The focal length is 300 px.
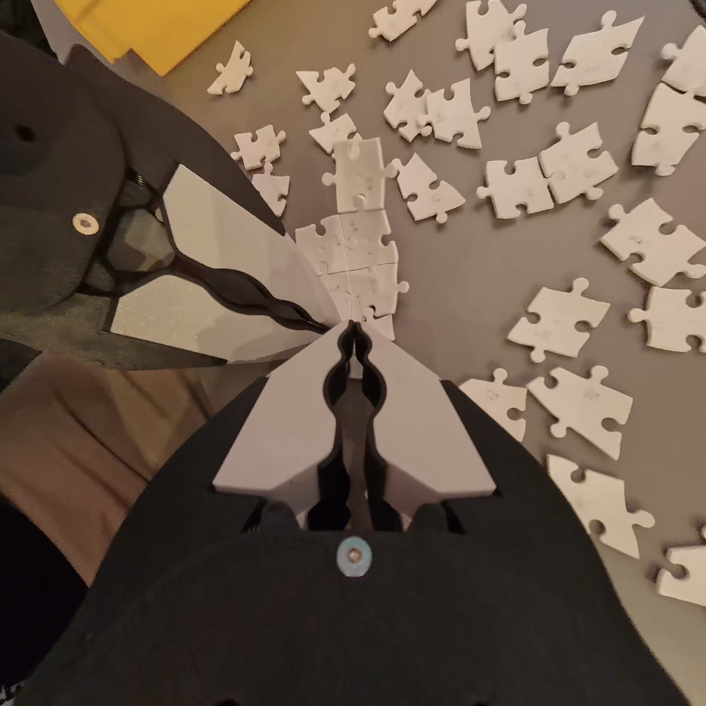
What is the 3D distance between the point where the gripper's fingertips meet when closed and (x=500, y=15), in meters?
0.182

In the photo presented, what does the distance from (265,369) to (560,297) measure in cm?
15.4

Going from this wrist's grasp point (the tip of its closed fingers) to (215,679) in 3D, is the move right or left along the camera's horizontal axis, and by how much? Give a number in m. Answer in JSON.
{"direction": "left", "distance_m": 0.018}

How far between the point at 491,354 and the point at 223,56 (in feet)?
0.939

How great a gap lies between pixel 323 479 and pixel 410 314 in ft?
0.338

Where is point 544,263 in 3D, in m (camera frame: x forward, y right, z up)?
(0.138, 0.089, 0.041)

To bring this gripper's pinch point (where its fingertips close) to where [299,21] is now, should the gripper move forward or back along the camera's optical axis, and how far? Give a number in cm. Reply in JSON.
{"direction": "forward", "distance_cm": 5.0}

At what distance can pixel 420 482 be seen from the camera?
0.065 m

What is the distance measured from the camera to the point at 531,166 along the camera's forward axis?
0.143 metres

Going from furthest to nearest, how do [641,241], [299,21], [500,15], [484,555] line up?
[299,21] > [500,15] > [641,241] > [484,555]

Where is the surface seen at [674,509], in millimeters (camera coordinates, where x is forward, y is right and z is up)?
(112, 122, -59)

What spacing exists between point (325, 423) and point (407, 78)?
199 millimetres

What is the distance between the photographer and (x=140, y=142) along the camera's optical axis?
0.307 feet

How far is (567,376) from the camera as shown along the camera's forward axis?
0.416 ft

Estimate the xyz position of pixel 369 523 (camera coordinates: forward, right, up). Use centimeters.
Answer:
(14.5, 0.8, -8.3)

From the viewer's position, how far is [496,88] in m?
0.153

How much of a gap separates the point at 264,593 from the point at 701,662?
16.5 cm

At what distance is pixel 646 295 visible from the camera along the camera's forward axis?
124mm

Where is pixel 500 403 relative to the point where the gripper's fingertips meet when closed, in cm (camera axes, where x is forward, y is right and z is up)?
(-1.9, 6.6, -3.8)

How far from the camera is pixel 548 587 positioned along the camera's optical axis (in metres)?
0.049

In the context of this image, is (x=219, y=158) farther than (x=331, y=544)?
Yes

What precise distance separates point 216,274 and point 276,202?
0.258ft

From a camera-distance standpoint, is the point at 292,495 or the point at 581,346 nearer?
the point at 292,495

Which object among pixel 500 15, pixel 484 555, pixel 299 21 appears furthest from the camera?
pixel 299 21

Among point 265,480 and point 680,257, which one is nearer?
point 265,480

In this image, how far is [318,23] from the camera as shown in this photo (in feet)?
0.649

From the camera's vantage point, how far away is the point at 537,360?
0.130 m
